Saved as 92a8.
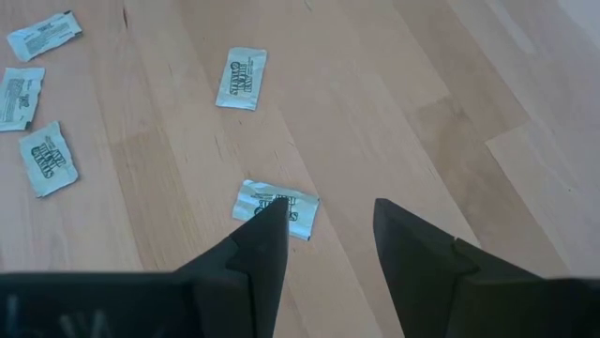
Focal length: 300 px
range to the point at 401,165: 24 centimetres
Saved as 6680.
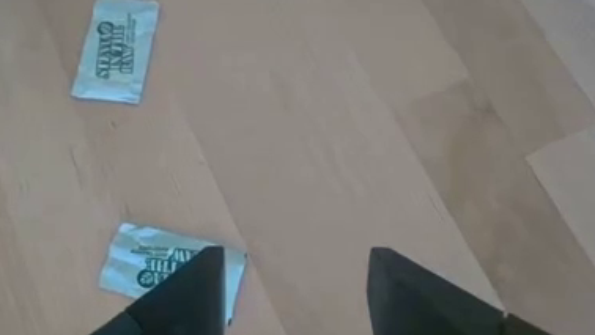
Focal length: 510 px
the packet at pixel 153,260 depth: 22 centimetres
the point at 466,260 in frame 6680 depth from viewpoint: 24 centimetres
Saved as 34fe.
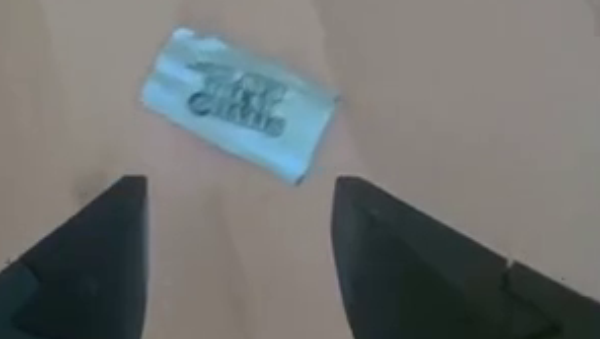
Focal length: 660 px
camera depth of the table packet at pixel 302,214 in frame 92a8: 23 centimetres
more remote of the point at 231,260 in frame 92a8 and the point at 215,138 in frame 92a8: the point at 215,138 in frame 92a8
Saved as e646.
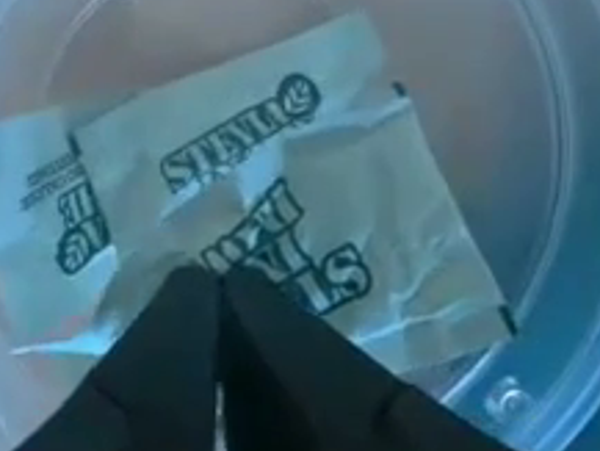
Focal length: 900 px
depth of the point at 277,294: 9 centimetres
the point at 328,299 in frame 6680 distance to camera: 23 centimetres
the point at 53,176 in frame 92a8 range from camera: 24 centimetres
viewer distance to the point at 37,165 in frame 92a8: 24 centimetres
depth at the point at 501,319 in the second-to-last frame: 7 centimetres
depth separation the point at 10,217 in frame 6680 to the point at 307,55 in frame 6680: 5 centimetres
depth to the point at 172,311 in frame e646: 9 centimetres
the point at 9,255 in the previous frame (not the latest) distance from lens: 21 centimetres
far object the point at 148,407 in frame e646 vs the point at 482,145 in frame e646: the point at 482,145 in frame e646
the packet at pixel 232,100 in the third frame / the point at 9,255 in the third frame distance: 9 centimetres
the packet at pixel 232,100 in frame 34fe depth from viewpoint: 22 centimetres
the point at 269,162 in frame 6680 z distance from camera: 25 centimetres
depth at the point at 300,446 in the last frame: 7 centimetres
